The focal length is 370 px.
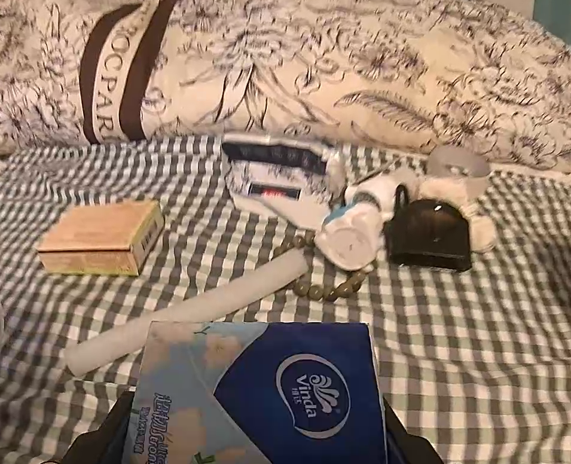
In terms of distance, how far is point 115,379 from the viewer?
0.690ft

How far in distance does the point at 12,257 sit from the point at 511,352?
47.3cm

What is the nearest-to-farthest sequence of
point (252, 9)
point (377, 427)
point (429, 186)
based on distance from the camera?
1. point (377, 427)
2. point (429, 186)
3. point (252, 9)

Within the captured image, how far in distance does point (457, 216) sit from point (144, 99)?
419 mm

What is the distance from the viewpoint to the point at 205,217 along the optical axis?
0.36 m

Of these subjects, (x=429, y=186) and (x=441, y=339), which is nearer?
(x=441, y=339)

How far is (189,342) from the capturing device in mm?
103

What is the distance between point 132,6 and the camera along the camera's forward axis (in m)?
0.54

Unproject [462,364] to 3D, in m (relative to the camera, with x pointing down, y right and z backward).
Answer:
(0.084, 0.123, -0.221)

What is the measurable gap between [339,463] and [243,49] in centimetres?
51.5

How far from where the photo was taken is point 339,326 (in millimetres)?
110

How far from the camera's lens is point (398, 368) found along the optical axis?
0.21 meters

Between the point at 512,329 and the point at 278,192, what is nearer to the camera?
the point at 512,329

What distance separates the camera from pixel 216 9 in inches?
21.03

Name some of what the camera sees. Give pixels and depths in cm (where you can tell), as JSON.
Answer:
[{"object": "blue Vinda tissue pack", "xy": [266, 409], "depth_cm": 8.8}, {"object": "black case", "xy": [428, 238], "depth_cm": 29.5}, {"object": "printed packet", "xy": [278, 170], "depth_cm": 36.1}, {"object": "folded floral duvet", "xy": [255, 56], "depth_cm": 47.4}, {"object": "white tube", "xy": [189, 313]}, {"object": "bead string", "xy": [332, 289]}]

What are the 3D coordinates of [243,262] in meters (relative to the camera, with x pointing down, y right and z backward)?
(0.025, -0.034, -0.299)

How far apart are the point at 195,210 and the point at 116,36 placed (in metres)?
0.35

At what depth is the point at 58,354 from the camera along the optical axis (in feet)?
0.73
